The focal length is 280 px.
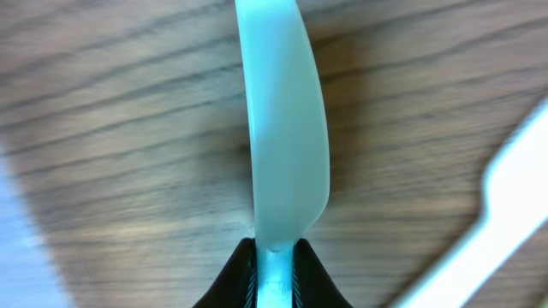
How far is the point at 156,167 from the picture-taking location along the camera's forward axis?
105 millimetres

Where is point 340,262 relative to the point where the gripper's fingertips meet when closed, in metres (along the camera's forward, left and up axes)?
(0.023, -0.029, -0.012)

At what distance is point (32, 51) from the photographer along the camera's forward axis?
0.297ft

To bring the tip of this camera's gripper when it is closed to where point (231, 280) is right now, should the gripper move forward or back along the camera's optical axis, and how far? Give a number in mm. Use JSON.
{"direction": "back", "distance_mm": 30}

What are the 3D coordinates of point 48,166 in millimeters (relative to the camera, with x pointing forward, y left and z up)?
(106, 86, -5)

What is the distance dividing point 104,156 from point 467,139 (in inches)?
5.16

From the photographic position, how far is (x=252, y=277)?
3.11 inches

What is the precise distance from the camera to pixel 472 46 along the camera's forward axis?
8.4cm

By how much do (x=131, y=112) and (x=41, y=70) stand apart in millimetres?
32

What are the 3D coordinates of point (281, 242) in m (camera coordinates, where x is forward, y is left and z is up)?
(0.091, -0.003, -0.029)

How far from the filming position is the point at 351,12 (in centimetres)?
8.2

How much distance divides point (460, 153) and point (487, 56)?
32 mm

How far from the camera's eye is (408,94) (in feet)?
0.297

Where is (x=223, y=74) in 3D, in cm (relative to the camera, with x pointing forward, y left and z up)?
(9.1, 1.6, 2.6)

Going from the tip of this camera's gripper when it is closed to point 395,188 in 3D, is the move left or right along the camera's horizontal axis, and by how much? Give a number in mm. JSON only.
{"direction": "right", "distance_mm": 46}

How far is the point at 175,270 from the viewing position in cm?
12.3

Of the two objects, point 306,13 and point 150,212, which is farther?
point 150,212

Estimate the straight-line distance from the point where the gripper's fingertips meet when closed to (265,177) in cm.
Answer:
3.0

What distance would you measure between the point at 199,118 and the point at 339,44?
52mm

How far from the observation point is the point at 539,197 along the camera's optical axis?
0.102 m

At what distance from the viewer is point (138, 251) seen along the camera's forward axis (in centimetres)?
12.0

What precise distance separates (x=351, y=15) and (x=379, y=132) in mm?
39

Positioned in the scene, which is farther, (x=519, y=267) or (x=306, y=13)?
(x=519, y=267)
